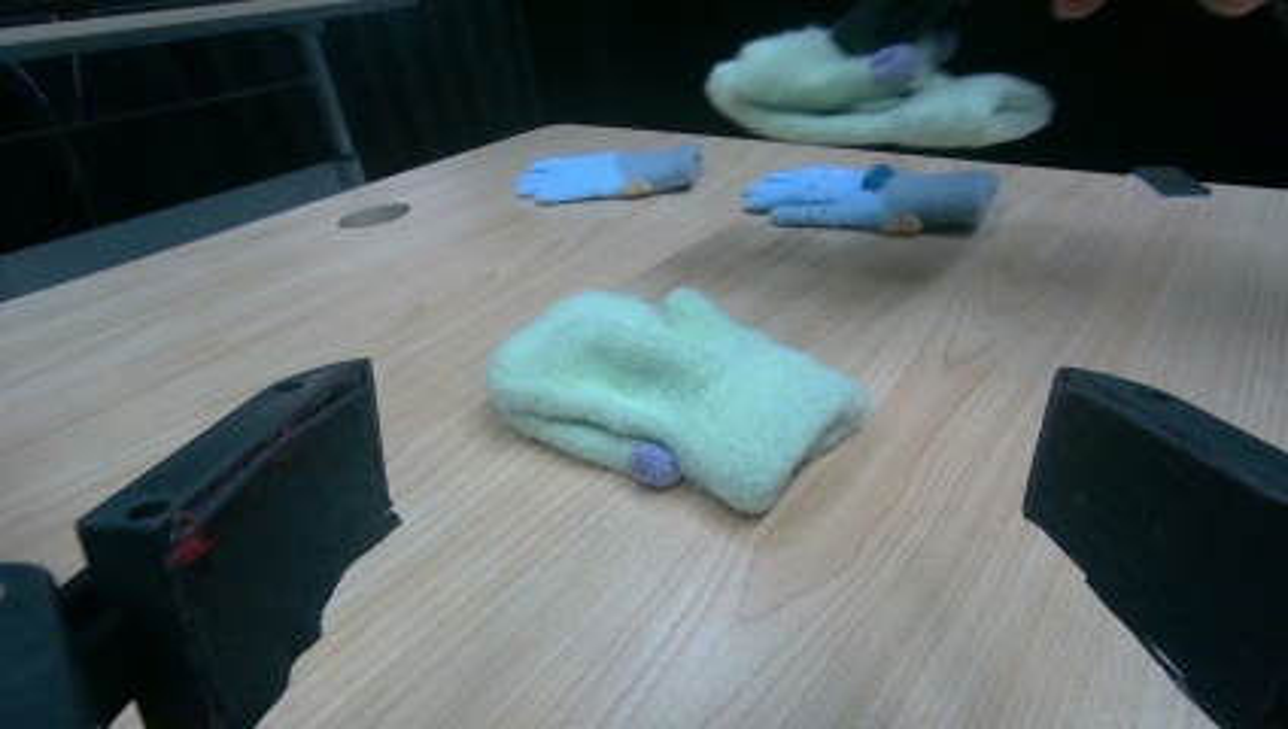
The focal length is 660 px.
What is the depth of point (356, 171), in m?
1.636
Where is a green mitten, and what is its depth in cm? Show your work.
Pixel: (627, 381)
Edge pixels: (518, 333), (833, 443)
Size in pixels = √((833 - 518)² + (443 - 333)²) = 334 px
Actual size ≈ 11.0 cm
Distance from the camera = focal length × actual size / size in pixels = 660 × 11.0 / 334 = 21.7 cm
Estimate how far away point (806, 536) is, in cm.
17.3
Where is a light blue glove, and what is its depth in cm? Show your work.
Pixel: (602, 174)
Edge pixels: (516, 183), (701, 167)
Size in pixels = √((701 - 516)² + (183 - 167)²) = 186 px
Actual size ≈ 13.3 cm
Distance from the camera = focal length × actual size / size in pixels = 660 × 13.3 / 186 = 47.2 cm
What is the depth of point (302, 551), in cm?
7.4
